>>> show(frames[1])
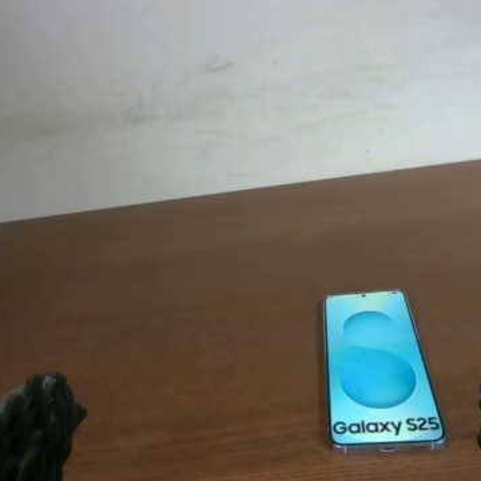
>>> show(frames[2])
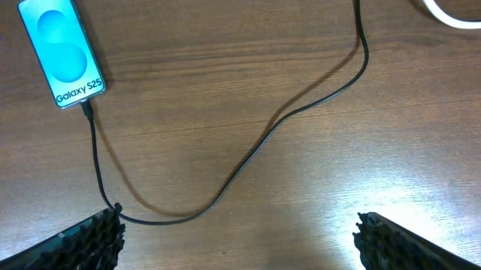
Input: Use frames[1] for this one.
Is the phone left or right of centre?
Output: right
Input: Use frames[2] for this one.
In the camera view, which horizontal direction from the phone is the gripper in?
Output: right
